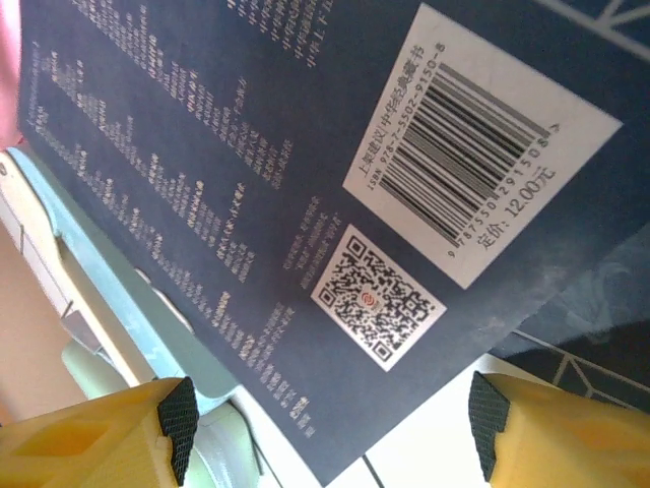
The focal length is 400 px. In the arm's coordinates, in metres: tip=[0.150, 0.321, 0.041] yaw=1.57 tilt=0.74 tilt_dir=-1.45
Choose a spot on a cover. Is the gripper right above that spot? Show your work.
Cover: at (234, 173)
Spot straight below the gripper: (372, 359)
Gap right in the image ≈ -0.046 m
Gap up in the image ≈ 0.040 m
Image right, in the arm's axes = (cos(yaw), sin(yaw)) = (cos(1.57), sin(1.57)) = (0.001, 1.000)
Image up, in the arm's axes = (-sin(yaw), cos(yaw)) = (-1.000, 0.001)
Move = gap right · image right + gap up · image up = -0.046 · (0.001, 1.000) + 0.040 · (-1.000, 0.001) = (-0.040, -0.046) m
Goal = tip + move = (0.150, 0.321) + (-0.040, -0.046) = (0.110, 0.275) m
Distance to move = √((-0.040)² + (-0.046)²) = 0.061 m
Lined up (within 0.02 m)? 0.061 ≥ 0.02, so no
